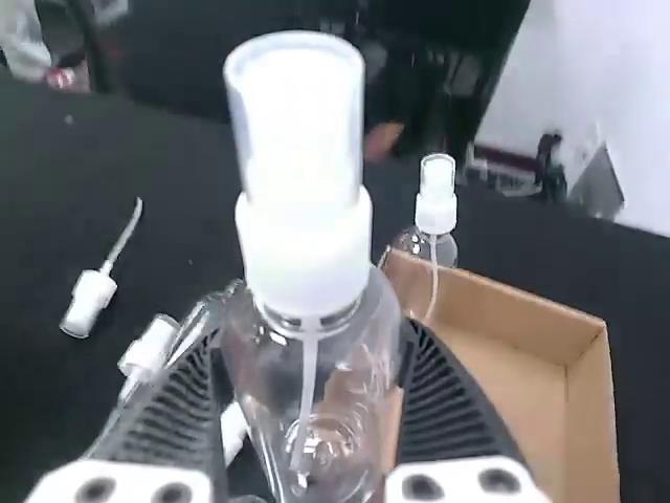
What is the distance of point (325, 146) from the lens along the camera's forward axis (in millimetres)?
69

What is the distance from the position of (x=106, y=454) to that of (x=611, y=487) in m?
0.250

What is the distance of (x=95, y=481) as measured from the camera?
74 mm

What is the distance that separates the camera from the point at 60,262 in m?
0.341

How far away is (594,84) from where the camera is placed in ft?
3.895

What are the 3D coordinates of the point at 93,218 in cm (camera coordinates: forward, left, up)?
(37.2, 18.4, 2.1)

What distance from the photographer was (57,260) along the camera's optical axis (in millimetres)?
342

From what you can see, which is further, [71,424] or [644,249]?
[644,249]

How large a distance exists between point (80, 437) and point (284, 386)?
8.41 inches

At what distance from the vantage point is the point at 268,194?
0.244 ft

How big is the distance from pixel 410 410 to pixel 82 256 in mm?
321

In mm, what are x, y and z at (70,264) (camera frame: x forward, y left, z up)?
(340, 185, -13)

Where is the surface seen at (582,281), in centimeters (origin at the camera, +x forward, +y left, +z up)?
(38.2, -20.3, -2.8)

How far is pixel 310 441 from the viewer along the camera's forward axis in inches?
4.95

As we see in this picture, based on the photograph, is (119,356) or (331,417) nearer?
(331,417)

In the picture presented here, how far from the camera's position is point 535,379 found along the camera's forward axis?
1.043 feet

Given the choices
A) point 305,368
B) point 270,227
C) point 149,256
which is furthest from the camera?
point 149,256

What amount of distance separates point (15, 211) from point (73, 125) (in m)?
0.118

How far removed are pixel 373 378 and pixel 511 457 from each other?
39 mm

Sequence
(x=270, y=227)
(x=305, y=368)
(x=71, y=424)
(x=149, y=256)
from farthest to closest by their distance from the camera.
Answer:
(x=149, y=256) → (x=71, y=424) → (x=305, y=368) → (x=270, y=227)

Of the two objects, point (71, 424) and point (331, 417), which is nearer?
point (331, 417)

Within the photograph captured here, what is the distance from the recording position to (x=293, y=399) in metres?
0.114

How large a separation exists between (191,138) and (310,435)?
38.2 cm
